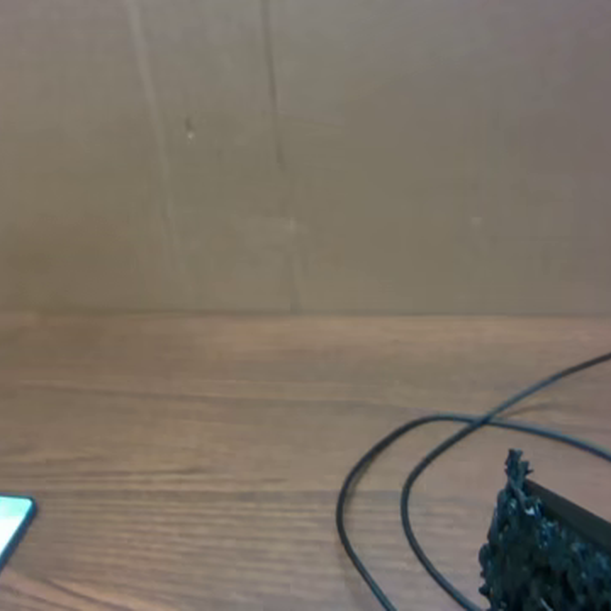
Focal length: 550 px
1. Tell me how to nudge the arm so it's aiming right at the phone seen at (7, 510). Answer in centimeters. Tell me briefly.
Move the gripper 18.6 cm to the left and 27.2 cm down.
